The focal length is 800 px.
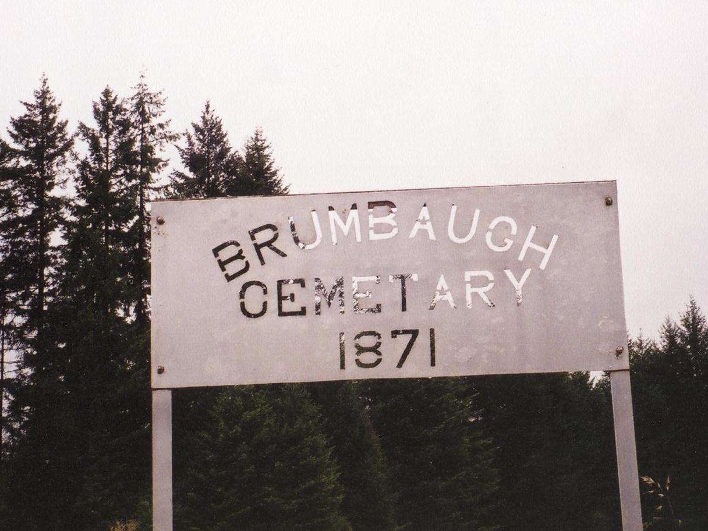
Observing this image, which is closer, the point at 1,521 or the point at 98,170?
the point at 1,521

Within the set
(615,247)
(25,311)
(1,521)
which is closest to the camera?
(615,247)

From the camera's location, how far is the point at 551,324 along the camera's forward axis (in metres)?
3.86

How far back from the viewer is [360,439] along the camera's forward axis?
139 ft

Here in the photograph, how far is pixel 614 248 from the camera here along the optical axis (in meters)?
3.91

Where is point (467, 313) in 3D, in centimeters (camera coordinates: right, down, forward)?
(56, 24, 392)

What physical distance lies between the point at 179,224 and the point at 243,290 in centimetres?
47

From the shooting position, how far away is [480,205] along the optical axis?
13.1 feet

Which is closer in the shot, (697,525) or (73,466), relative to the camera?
(73,466)

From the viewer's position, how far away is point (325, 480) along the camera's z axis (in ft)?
123

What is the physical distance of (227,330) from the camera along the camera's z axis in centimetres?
396

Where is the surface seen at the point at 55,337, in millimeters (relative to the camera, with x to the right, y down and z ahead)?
(-14682, 3558, 39707)

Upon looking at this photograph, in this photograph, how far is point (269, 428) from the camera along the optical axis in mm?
37531

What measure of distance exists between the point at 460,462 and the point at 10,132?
30323 mm

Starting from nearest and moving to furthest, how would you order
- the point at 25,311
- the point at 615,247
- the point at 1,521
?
the point at 615,247, the point at 1,521, the point at 25,311

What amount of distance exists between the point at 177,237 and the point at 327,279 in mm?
784

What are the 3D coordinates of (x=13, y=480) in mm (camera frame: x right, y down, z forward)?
(-15280, 9666, 36040)

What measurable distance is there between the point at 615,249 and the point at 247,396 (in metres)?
35.3

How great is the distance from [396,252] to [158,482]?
1.63m

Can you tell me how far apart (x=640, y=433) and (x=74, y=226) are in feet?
111

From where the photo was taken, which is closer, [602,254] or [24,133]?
[602,254]

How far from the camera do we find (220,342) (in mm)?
3963

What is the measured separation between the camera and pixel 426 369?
12.8ft
